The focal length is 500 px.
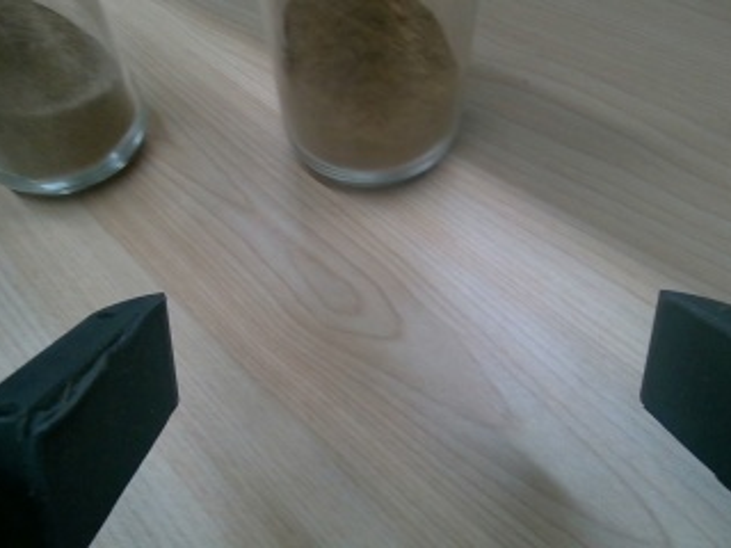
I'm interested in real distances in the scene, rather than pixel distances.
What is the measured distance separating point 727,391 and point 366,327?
0.314 feet

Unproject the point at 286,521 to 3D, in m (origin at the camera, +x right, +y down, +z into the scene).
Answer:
(-0.020, 0.062, 0.124)

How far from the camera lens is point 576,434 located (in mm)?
133

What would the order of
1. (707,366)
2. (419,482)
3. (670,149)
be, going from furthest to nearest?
1. (670,149)
2. (419,482)
3. (707,366)

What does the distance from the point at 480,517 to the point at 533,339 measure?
0.05 meters

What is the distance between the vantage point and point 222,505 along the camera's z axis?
127 mm

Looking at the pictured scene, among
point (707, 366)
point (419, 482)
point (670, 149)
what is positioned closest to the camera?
point (707, 366)

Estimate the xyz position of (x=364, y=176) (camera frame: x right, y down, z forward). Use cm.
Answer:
(0.0, -3.6, 18.3)

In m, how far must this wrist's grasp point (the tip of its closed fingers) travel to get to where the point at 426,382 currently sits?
0.04

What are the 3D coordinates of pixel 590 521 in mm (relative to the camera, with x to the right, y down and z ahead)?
(55, 61, 121)

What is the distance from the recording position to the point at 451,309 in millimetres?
156

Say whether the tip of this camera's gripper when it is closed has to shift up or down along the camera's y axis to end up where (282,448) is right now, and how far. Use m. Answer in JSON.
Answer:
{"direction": "down", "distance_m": 0.041}

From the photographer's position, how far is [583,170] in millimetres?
188

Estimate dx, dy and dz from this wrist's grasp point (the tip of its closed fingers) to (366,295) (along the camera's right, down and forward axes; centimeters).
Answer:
(-0.7, 0.1, 4.7)

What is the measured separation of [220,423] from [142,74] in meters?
0.18

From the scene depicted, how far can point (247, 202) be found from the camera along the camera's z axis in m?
0.18

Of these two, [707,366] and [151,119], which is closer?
[707,366]

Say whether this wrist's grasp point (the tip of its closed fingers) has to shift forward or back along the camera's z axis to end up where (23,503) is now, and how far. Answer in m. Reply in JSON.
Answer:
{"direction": "back", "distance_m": 0.057}

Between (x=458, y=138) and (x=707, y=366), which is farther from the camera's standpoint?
(x=458, y=138)

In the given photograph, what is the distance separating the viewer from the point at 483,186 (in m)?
0.18

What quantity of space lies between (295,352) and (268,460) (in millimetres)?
32

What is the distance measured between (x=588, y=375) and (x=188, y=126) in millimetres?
179

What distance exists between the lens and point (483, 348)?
0.486ft

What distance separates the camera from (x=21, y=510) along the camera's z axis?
0.06 m

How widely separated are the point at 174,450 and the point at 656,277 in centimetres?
15.6

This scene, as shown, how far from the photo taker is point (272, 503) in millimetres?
127
